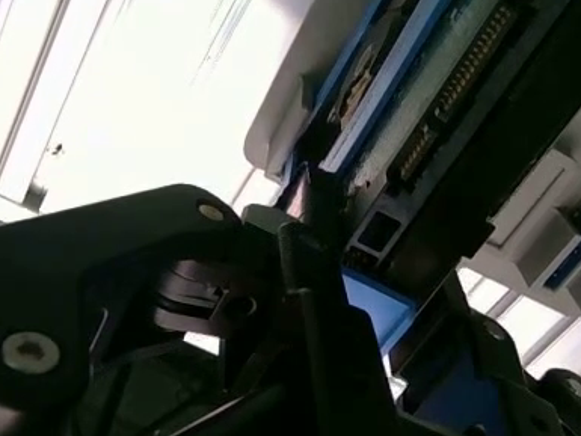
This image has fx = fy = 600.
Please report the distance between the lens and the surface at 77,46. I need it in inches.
Somewhere near 10 in.
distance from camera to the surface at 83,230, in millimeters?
Approximately 93 mm.
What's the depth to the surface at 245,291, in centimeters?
I'd say 11 cm.
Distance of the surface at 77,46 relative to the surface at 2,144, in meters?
Around 0.06 m, point to point.
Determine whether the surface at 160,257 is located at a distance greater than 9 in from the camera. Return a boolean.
false
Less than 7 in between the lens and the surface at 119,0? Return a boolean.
false
